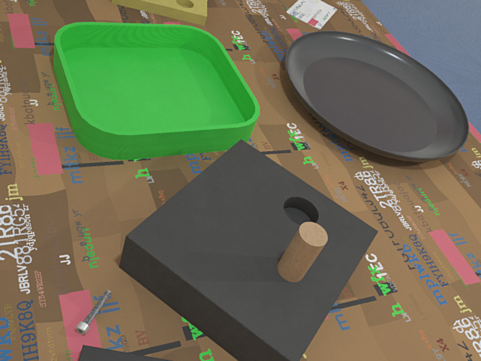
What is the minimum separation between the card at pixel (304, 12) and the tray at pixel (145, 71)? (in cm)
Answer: 19.5
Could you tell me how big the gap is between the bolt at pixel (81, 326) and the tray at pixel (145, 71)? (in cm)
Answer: 13.2
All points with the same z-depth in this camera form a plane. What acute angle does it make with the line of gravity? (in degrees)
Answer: 43
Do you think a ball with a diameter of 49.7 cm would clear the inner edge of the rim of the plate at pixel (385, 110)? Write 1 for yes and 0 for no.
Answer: 0
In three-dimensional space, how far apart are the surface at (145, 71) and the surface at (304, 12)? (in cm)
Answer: 30.8
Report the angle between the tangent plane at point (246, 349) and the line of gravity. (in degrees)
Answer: 0
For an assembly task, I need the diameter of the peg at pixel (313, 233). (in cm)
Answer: 2.0
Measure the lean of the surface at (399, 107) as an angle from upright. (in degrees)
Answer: 90
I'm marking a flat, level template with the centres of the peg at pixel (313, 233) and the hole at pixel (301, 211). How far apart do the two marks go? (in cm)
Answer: 6.1
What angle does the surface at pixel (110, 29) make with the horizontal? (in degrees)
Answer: 90
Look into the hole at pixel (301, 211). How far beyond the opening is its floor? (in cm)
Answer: 1.4
